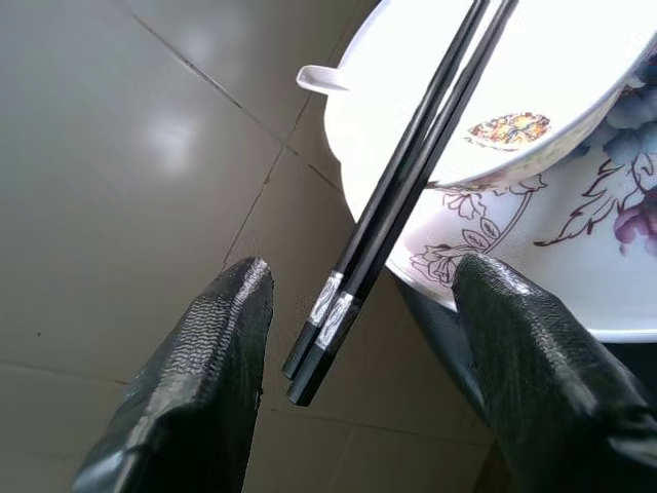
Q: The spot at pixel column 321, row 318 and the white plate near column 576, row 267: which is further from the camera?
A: the white plate near column 576, row 267
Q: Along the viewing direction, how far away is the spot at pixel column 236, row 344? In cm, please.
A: 6.8 centimetres
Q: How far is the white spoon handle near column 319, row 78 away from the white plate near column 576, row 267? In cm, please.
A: 14.6 centimetres
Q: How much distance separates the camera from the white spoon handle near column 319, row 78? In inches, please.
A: 8.3 inches
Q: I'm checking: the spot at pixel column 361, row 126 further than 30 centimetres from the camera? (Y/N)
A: N
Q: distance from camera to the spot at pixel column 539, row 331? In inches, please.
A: 2.6 inches
